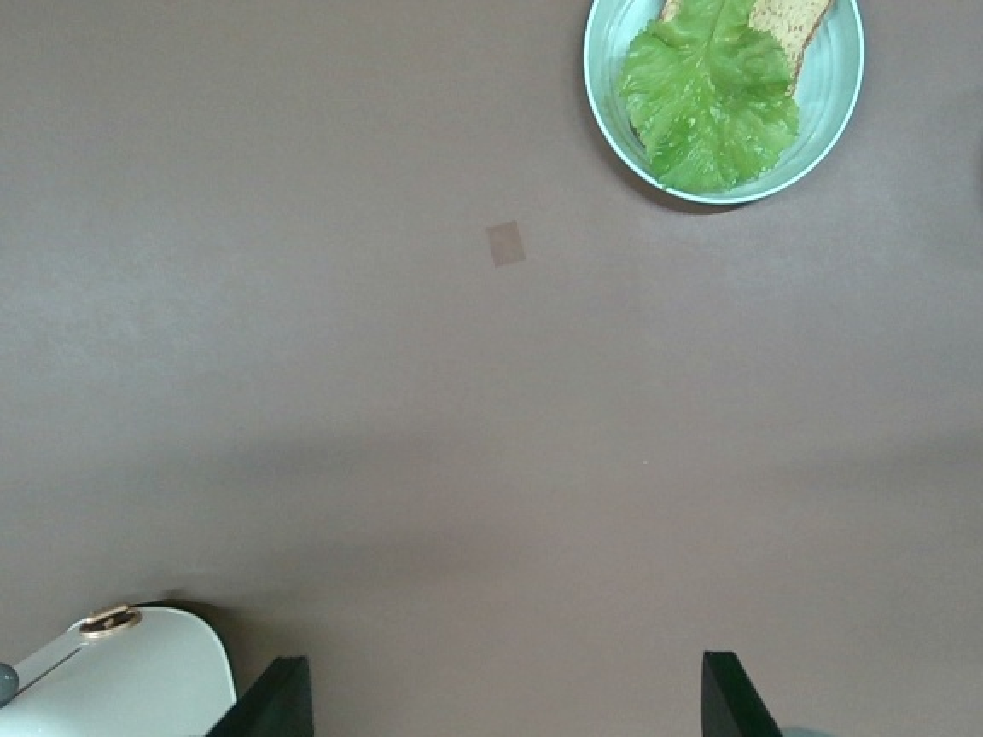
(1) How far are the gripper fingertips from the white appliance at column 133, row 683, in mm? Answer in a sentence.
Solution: The fingertips are 401 mm from the white appliance at column 133, row 683.
